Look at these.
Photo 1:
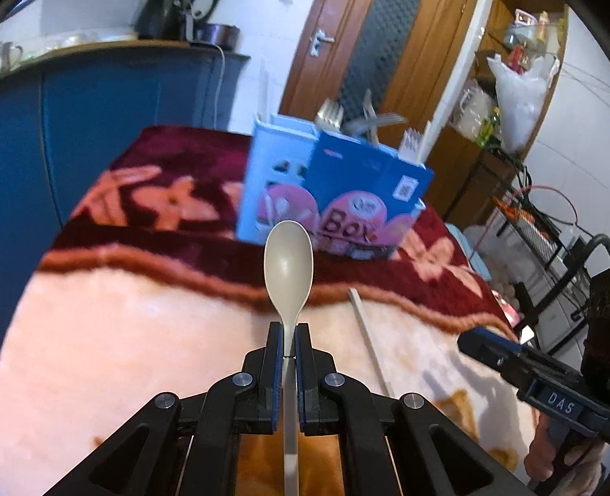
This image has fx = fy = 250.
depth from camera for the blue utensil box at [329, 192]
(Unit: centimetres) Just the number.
20.7

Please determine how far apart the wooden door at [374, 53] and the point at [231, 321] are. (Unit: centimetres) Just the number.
151.6

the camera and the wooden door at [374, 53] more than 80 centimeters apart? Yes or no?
Yes

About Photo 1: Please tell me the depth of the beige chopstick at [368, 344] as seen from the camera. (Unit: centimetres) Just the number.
18.4

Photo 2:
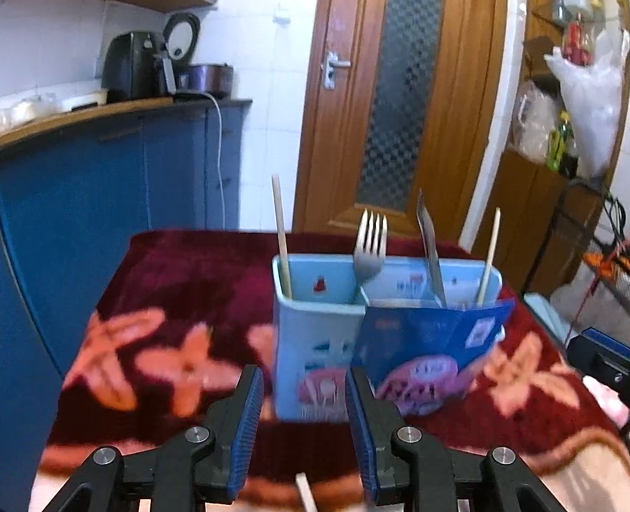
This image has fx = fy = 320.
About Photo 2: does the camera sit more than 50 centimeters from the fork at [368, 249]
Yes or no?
No

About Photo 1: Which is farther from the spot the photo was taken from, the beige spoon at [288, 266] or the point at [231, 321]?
point at [231, 321]

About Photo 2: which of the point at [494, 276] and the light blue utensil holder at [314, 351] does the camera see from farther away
point at [494, 276]

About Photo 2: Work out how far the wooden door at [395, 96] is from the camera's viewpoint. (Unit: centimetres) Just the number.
126.6

